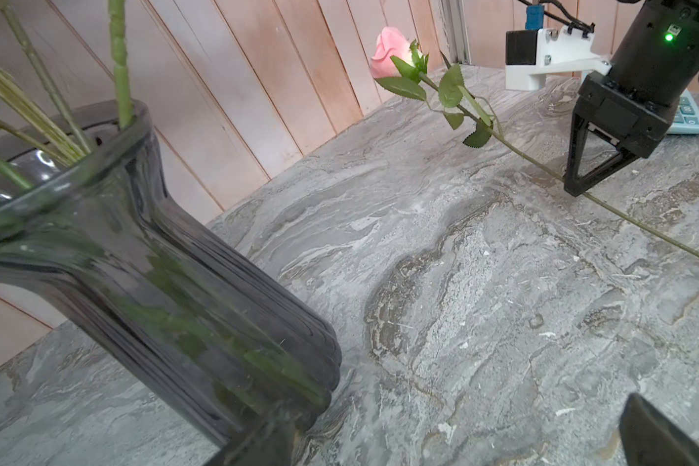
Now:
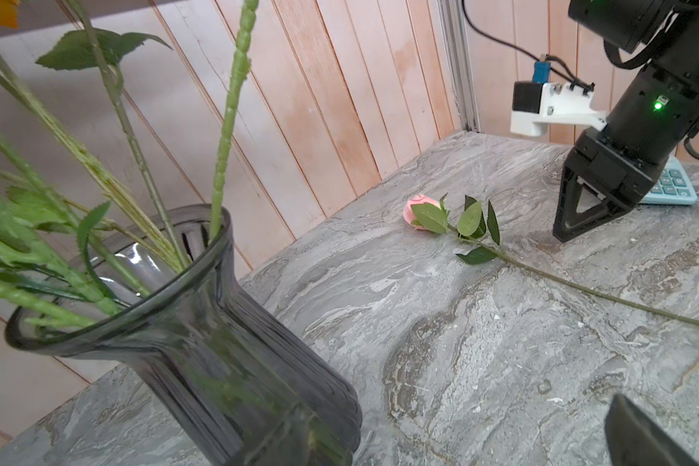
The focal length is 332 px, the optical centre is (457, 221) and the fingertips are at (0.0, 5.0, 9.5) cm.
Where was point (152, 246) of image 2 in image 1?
[57, 153]
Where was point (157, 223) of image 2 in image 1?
[62, 125]
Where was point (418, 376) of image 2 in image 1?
[401, 314]
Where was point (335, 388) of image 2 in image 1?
[312, 327]
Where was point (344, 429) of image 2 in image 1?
[322, 368]
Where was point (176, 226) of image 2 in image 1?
[86, 129]
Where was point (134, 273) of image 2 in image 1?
[30, 180]
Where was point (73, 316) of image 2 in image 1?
out of view
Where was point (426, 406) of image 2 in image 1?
[410, 344]
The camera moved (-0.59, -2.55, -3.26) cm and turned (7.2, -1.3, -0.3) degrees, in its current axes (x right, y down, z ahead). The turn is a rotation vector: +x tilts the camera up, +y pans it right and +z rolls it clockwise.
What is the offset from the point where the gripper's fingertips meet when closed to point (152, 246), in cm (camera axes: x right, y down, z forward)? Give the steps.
Same point in image 1: (57, 153)
Lens distortion: small
With the camera's turn undone = (57, 153) rotated by (-7.2, 1.3, 0.3) degrees = (82, 195)
Parallax in x = 82 − 152 = -70 px
Pixels from centre = 82 − 457 = -375 px
Depth = (focal length × move right − pixels from centre × move ahead) / parallax = (332 × (-0.59) − (-375) × (-3.26)) / (-70) = (-195.88 − 1222.5) / (-70) = -1418.38 / (-70) = 20.3 cm
Right of the camera = (x − centre x) × depth / focal length = (152 − 457) × 20.3 / 332 = -18.6 cm
Down from the camera = (y − centre y) × depth / focal length = (246 − 221) × 20.3 / 332 = 1.5 cm
Offset = (right, down, depth) − fingertips = (-18.6, 1.5, 20.3) − (0.0, 5.0, 9.5) = (-18.6, -3.5, 10.8) cm
Between the fingers? no
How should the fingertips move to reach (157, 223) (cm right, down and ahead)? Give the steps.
Same point in image 1: (62, 125)
Lens distortion: small
With the camera's turn undone = (62, 125) rotated by (-7.2, 1.3, 0.3) degrees = (90, 169)
Parallax in x = 90 − 157 = -67 px
Pixels from centre = 90 − 457 = -367 px
Depth = (focal length × move right − pixels from centre × move ahead) / parallax = (332 × (-0.59) − (-367) × (-3.26)) / (-67) = (-195.88 − 1196.42) / (-67) = -1392.3 / (-67) = 20.8 cm
Right of the camera = (x − centre x) × depth / focal length = (157 − 457) × 20.8 / 332 = -18.8 cm
Down from the camera = (y − centre y) × depth / focal length = (223 − 221) × 20.8 / 332 = 0.1 cm
Offset = (right, down, depth) − fingertips = (-18.8, 0.1, 20.8) − (0.0, 5.0, 9.5) = (-18.8, -4.9, 11.3) cm
Between the fingers? no
